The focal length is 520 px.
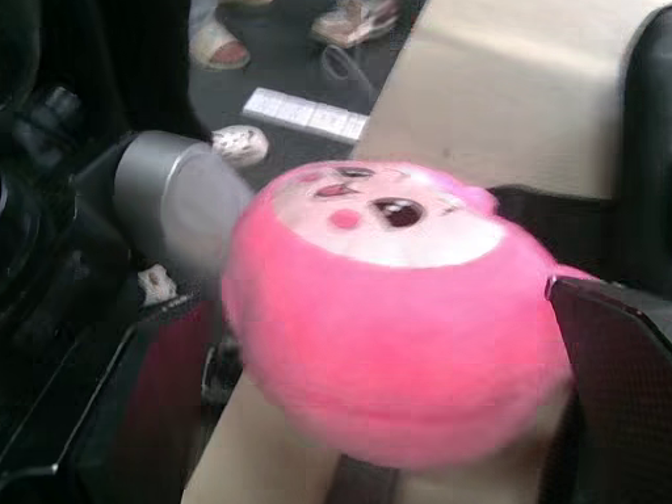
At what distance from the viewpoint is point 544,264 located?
10.6 cm

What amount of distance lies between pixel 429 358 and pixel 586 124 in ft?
0.536

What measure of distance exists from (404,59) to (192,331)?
7.03 inches

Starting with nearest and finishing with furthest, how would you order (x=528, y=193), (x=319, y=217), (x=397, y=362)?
(x=397, y=362) < (x=319, y=217) < (x=528, y=193)

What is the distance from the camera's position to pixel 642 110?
0.177m

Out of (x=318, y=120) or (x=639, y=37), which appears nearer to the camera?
(x=639, y=37)

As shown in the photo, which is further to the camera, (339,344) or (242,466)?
(242,466)

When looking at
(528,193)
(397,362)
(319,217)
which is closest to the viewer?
(397,362)

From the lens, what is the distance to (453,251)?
0.343 ft

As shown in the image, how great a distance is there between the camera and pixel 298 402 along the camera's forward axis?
0.322 ft

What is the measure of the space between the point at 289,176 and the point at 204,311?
6.1 centimetres

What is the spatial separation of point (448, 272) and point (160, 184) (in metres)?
0.303

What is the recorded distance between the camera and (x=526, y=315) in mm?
101

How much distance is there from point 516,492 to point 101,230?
269 mm

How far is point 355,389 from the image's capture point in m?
0.093

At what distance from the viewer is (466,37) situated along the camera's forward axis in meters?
0.240

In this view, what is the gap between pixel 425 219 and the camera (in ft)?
0.377

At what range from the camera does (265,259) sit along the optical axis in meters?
0.114

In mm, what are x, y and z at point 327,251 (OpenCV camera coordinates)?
(-2, 0, 107)

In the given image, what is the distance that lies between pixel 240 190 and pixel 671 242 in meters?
0.341

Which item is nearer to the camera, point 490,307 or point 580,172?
point 490,307

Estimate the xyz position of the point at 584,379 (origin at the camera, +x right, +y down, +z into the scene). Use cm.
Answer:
(4.4, 2.3, 9.1)

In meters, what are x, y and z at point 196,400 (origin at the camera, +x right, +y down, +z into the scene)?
(-0.026, 0.028, 0.096)
